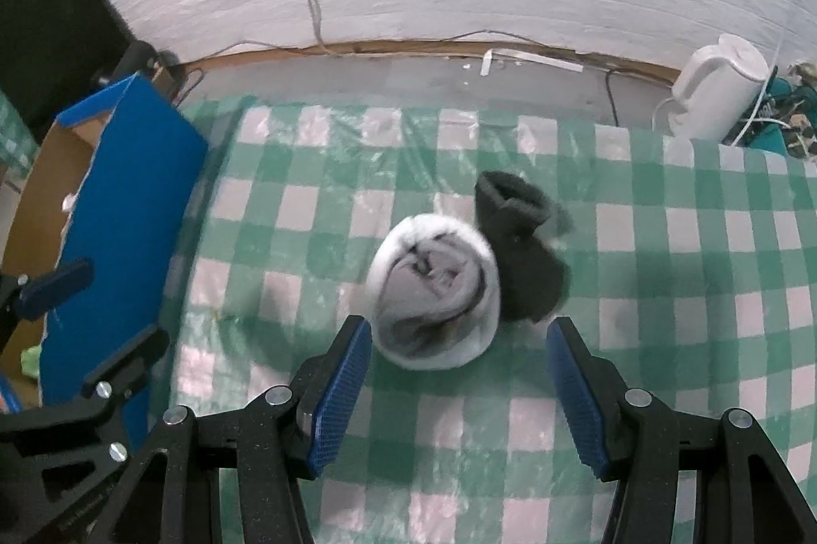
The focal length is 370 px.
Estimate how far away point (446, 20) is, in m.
0.728
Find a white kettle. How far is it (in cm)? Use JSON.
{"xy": [719, 90], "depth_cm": 52.8}
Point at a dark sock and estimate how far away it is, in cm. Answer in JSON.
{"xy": [524, 252], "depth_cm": 21.7}
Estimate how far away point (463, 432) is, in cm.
21.2
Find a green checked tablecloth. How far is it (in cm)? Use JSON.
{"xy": [653, 354], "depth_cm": 22.5}
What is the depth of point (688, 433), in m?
0.064
